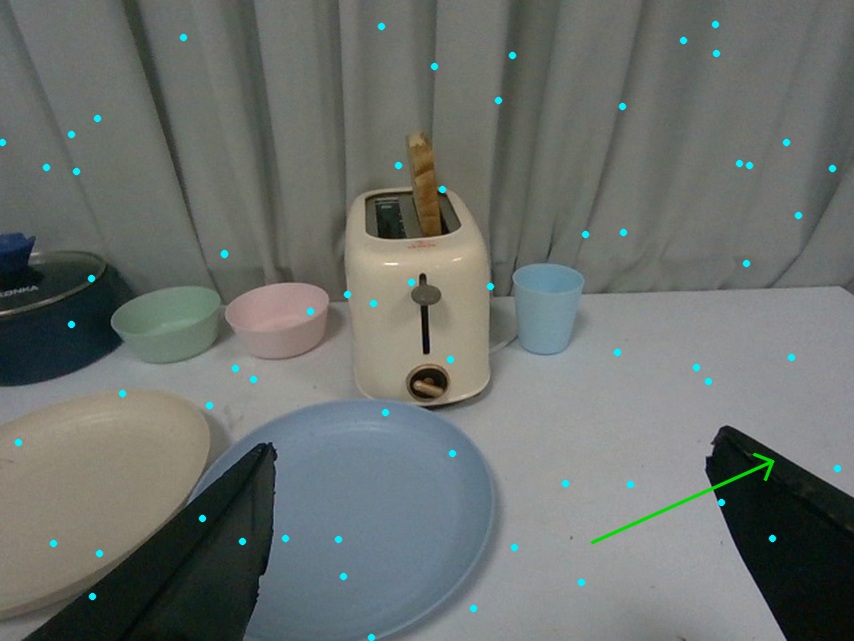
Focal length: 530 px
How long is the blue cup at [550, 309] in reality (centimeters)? 10.5 centimetres
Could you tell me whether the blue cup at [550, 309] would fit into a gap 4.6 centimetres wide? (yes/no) No
